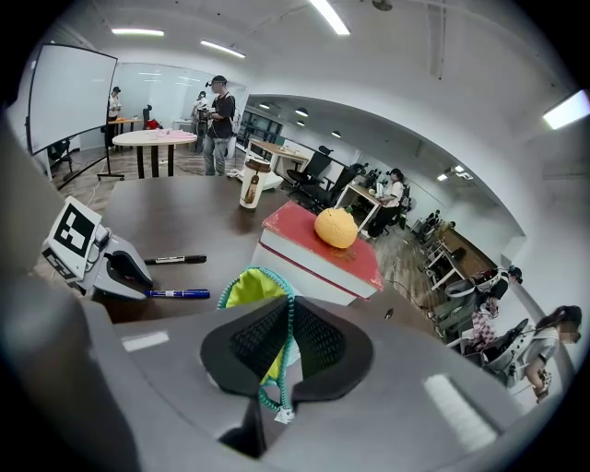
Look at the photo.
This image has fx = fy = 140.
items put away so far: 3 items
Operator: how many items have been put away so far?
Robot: 3 items have been put away so far.
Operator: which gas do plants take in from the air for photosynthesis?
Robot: carbon dioxide
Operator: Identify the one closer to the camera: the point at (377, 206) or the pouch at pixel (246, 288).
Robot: pouch at pixel (246, 288)
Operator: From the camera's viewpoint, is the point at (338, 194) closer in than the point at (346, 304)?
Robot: No.
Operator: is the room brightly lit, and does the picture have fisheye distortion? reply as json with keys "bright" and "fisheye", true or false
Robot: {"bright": true, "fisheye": true}
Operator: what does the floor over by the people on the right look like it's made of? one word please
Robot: wood
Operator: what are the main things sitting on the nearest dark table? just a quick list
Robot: two pens, a cup, a thick red and white book, a round yellow-orange object, a zippered pouch
